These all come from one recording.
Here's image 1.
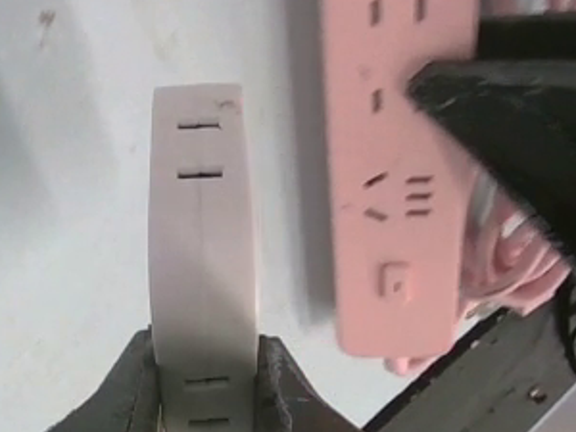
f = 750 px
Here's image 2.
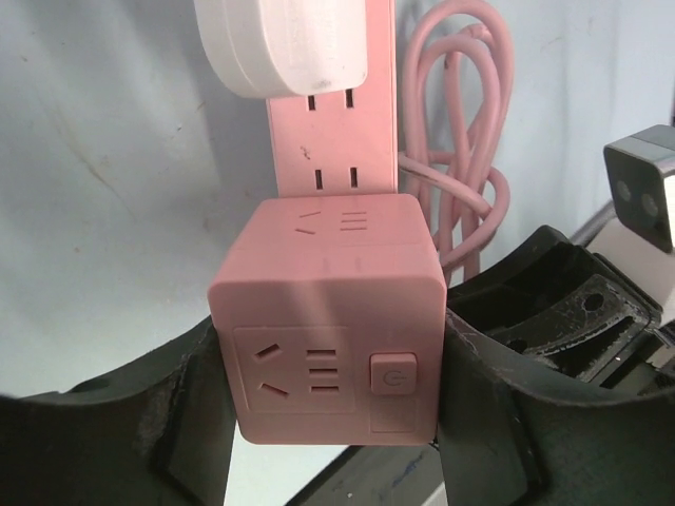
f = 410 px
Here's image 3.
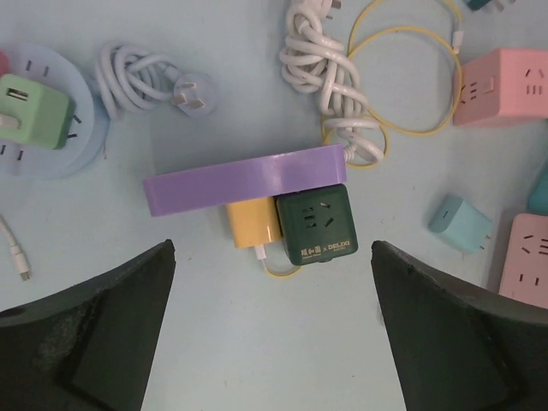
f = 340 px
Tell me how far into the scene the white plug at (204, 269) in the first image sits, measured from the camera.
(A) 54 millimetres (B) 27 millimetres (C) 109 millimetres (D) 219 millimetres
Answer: C
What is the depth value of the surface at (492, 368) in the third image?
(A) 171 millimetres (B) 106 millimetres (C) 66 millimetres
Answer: C
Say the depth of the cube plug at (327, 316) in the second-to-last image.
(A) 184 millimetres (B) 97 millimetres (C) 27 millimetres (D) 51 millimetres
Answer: B
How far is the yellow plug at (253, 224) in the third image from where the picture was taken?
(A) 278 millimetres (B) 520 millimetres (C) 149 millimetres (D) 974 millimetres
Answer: A
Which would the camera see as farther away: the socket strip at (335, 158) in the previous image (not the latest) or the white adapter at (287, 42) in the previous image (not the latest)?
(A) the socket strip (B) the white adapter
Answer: A
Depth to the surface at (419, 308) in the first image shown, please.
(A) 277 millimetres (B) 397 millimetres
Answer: A
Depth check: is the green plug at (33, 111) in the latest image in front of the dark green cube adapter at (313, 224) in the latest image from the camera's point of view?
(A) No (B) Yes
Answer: B
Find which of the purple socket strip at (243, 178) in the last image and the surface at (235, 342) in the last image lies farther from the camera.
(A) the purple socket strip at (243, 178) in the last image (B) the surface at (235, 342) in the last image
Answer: B
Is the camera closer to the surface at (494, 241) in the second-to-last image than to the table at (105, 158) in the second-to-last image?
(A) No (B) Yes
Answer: A
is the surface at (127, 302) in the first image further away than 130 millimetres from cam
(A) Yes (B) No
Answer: A
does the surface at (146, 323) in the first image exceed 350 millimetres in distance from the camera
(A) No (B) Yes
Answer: A
